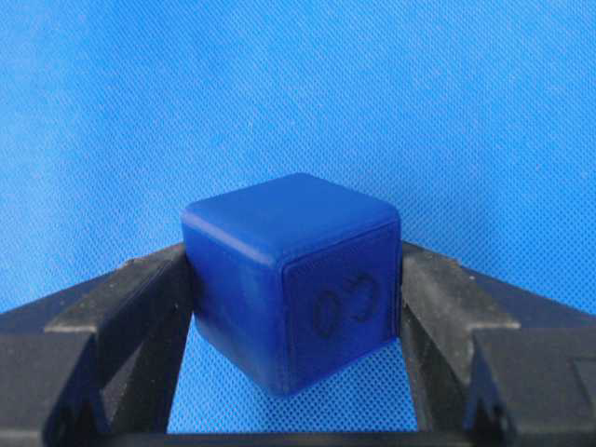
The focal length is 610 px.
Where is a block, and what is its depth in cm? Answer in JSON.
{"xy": [271, 233], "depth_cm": 12.6}
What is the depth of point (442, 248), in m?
0.183
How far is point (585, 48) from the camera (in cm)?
19.8
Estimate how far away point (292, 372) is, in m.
0.128
